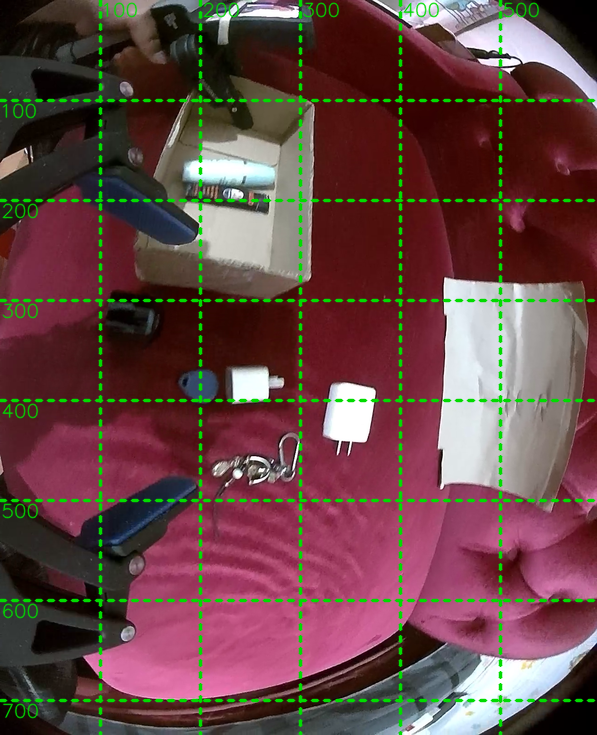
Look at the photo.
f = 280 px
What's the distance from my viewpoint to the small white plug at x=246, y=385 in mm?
About 216 millimeters.
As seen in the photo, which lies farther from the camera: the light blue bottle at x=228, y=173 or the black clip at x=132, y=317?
The light blue bottle.
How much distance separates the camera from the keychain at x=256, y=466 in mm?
About 238 millimeters.
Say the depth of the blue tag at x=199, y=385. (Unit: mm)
About 221 millimeters.
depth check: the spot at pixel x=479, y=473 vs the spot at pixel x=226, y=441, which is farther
The spot at pixel x=479, y=473.
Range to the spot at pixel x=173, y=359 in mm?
About 217 millimeters.
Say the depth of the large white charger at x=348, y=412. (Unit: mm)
About 249 millimeters.
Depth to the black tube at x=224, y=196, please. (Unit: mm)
About 217 millimeters.
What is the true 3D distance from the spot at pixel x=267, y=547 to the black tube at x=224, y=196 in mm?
About 338 millimeters.
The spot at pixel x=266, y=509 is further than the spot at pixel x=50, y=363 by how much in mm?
About 69 millimeters.
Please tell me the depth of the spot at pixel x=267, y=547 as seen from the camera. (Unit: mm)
About 242 millimeters.
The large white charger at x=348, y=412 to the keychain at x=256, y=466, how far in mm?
About 96 millimeters.
